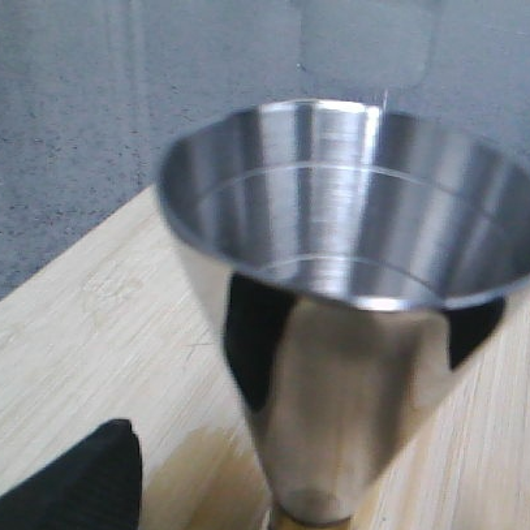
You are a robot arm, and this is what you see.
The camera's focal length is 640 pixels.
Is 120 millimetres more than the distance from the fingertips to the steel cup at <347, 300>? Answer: Yes.
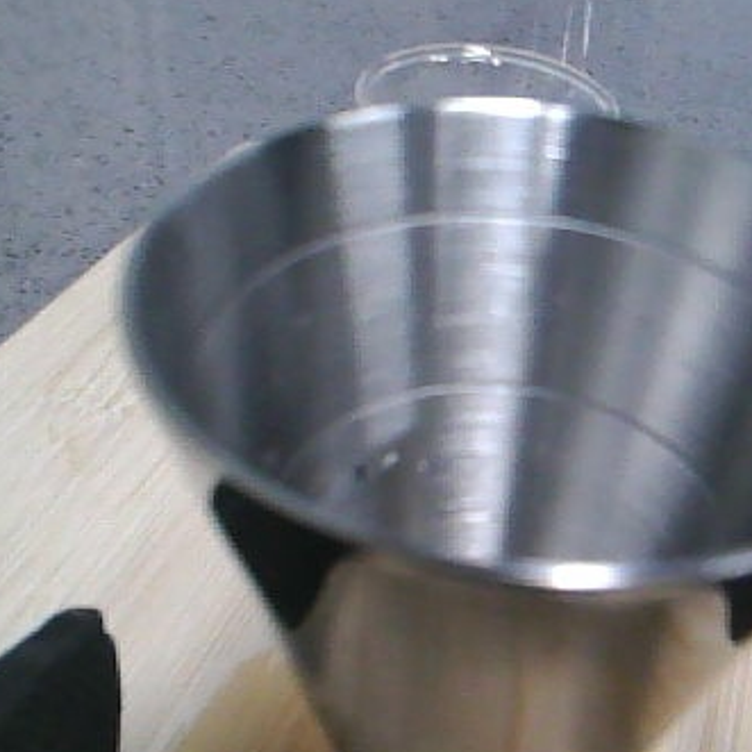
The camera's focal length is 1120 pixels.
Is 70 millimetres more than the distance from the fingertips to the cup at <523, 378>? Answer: Yes.
